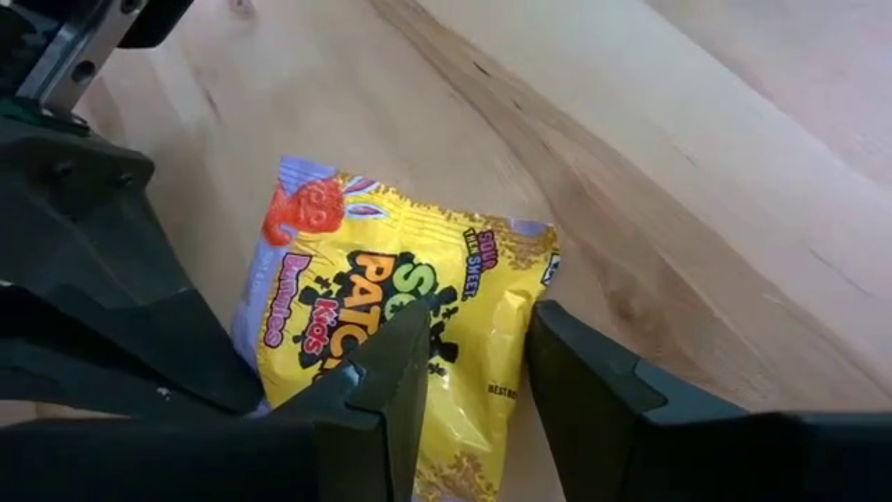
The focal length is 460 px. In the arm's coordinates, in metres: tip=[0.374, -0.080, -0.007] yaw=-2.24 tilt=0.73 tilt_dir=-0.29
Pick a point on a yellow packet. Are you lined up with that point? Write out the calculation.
Yellow packet: at (477, 324)
Going straight down, the gripper lands at: (487, 325)
Gap right in the image ≈ -0.001 m
Gap up in the image ≈ 0.000 m
Image right, in the arm's axes = (cos(yaw), sin(yaw)) = (cos(-2.24), sin(-2.24)) = (-0.620, -0.784)
Image up, in the arm's axes = (-sin(yaw), cos(yaw)) = (0.784, -0.620)
Move = gap right × image right + gap up × image up = -0.001 × (-0.620, -0.784) + 0.000 × (0.784, -0.620) = (0.001, 0.001) m
Goal = tip + move = (0.374, -0.080) + (0.001, 0.001) = (0.375, -0.079) m
Length of the move = √(0.001² + 0.001²) = 0.001 m
Lined up (within 0.02 m)? 0.001 < 0.02, so yes
